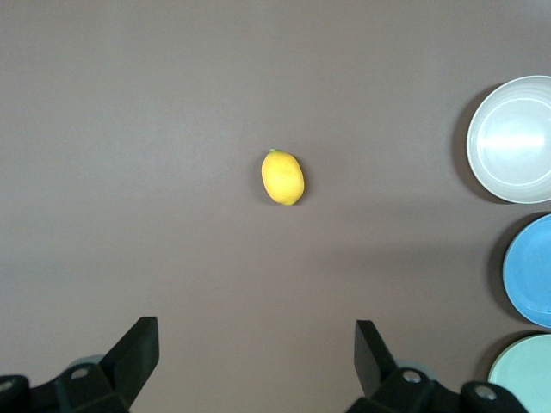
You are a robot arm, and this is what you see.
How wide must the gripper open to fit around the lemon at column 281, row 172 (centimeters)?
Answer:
Somewhere near 6.0cm.
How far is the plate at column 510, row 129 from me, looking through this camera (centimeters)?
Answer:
53.0cm.
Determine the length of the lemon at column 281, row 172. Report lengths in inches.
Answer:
I'd put the lemon at column 281, row 172 at 3.6in.
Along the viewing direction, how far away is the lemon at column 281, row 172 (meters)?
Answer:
0.501m or so.
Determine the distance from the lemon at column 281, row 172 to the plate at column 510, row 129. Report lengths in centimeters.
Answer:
Roughly 37.4cm.
